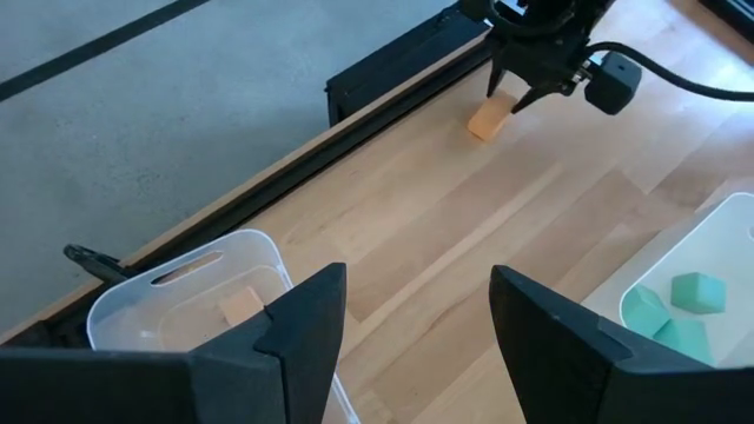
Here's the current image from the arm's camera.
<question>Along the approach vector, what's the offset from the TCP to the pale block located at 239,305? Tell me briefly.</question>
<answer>19 cm in the pointing direction.</answer>
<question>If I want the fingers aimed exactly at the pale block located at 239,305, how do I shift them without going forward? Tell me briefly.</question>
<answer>14 cm left and 13 cm down in the gripper's frame.</answer>
